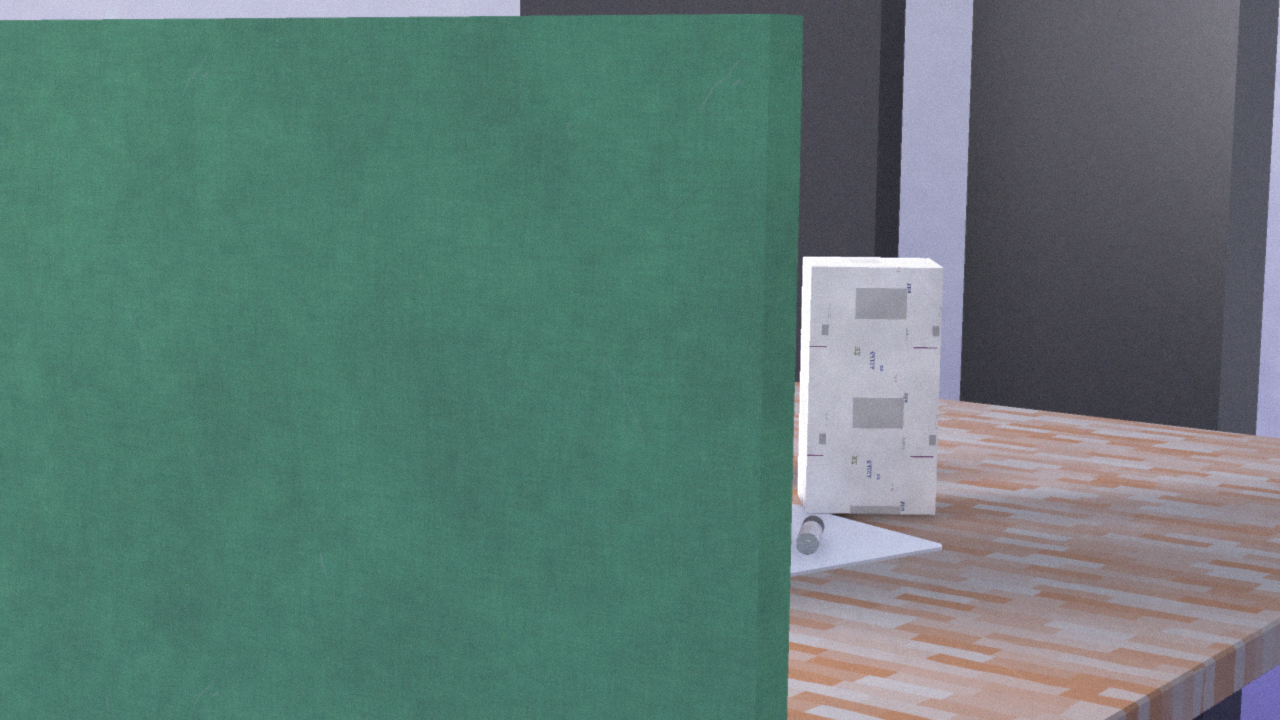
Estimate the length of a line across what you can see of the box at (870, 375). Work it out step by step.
Physical size ≈ 17.2 cm
Edge pixels: (867, 513), (873, 258)
Size in pixels = √((873 − 867)² + (513 − 258)²) = 255 px
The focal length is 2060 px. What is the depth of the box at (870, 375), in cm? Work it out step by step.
Depth = focal length × physical size / size in pixels = 2060 × 17.2 / 255 = 138.9 cm
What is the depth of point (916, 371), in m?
1.374
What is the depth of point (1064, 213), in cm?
295.9
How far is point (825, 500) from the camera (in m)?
1.386
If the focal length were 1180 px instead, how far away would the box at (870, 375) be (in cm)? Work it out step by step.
Depth = focal length × physical size / size in pixels = 1180 × 17.2 / 255 = 79.6 cm
